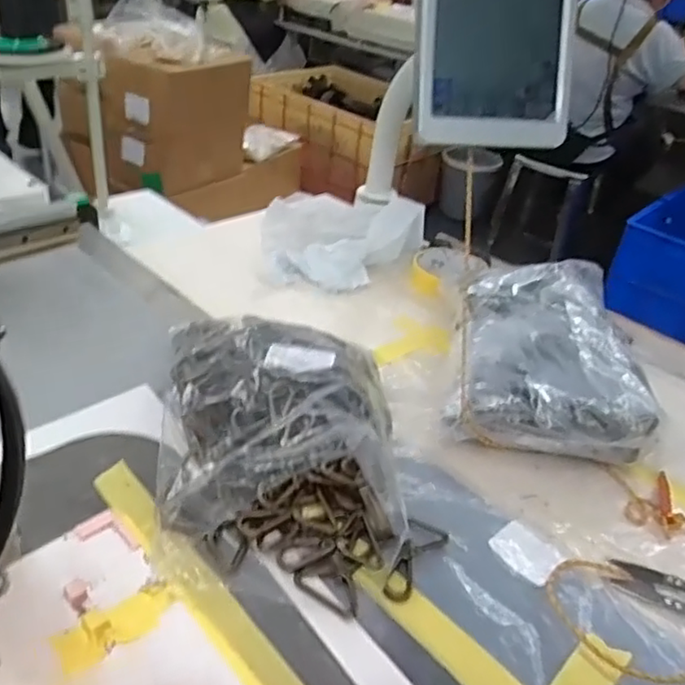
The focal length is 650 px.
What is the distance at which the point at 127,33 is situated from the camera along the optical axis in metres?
1.817

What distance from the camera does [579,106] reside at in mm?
2157

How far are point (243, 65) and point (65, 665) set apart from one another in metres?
1.908

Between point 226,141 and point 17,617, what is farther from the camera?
point 226,141

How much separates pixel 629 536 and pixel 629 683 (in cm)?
12.9

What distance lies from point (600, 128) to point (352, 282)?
1926 millimetres

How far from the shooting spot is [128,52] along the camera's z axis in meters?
1.843

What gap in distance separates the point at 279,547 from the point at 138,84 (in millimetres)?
1699

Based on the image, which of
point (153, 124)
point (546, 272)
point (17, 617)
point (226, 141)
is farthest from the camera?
point (226, 141)

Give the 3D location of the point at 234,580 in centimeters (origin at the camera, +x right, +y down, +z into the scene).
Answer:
(-6.4, 14.0, 39.2)

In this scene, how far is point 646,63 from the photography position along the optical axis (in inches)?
85.99

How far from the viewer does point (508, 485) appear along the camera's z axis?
0.501m

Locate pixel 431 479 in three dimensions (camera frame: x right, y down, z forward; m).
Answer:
(0.063, 0.097, 0.477)

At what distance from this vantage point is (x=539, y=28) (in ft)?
1.833

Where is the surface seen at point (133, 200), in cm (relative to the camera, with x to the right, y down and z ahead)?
(-35.4, -24.0, 106.6)

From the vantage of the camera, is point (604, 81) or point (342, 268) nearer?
point (342, 268)

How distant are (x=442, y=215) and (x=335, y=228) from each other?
223.2 centimetres

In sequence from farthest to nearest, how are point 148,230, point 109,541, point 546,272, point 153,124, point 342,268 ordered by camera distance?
point 153,124, point 148,230, point 342,268, point 546,272, point 109,541

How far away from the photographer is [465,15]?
1.712 feet

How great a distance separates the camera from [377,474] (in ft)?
1.408

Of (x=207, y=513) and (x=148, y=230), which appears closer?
(x=207, y=513)

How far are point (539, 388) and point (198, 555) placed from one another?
27.1 cm

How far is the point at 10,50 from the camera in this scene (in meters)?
0.823
